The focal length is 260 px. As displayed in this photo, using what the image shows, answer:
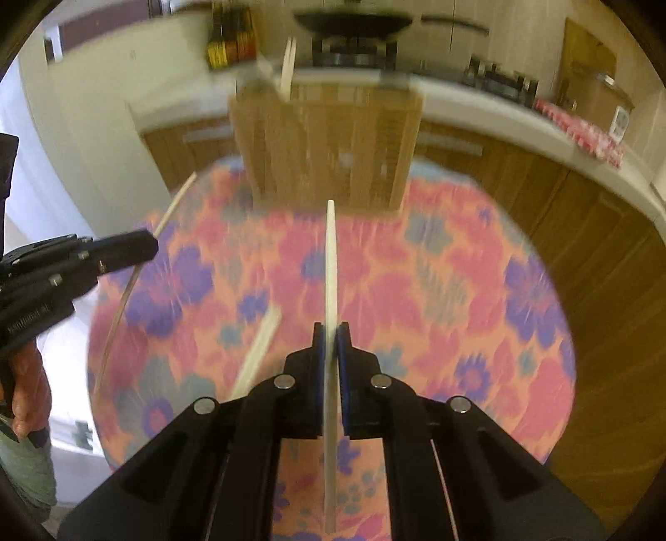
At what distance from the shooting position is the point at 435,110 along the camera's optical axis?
0.331m

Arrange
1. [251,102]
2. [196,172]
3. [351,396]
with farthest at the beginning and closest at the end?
[196,172] → [251,102] → [351,396]

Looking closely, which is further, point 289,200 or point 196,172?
point 196,172

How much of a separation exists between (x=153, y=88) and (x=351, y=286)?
2.325ft

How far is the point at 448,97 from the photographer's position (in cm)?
30.7

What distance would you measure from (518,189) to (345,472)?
1.877ft

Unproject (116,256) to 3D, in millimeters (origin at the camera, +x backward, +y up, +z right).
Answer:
(-104, 8, -119)

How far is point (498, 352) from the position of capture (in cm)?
19.6

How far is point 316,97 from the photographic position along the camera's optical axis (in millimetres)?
178

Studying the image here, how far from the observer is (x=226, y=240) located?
279 millimetres

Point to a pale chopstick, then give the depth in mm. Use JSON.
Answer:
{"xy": [330, 258], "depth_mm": 150}

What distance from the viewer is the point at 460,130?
0.354 m

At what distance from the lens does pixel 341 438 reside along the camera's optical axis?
0.545 feet

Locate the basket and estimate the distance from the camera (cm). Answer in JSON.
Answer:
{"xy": [328, 141], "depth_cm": 21.5}

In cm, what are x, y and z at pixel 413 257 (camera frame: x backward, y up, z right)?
(-25.9, 1.4, 8.6)

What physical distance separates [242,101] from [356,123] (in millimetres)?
108

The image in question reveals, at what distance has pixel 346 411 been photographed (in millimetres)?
69

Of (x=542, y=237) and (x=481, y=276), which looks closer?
(x=481, y=276)

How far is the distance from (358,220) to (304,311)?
0.410ft
